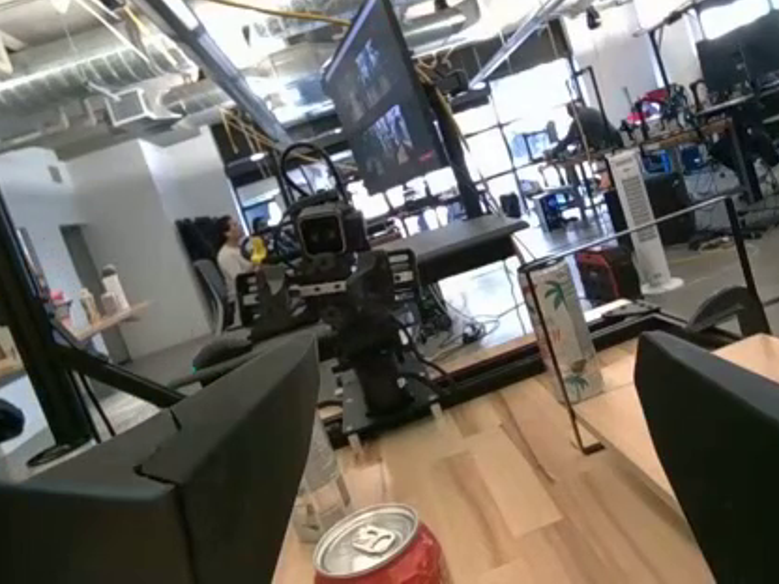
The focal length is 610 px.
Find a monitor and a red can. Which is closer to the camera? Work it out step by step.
Monitor: at (371, 85), depth ≈ 128.7 cm
Red can: at (381, 547), depth ≈ 28.3 cm
Comparison: 28.3 < 128.7
Answer: red can
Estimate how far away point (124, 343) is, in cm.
501.8
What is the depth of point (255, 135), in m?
5.09
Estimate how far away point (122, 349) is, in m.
4.96
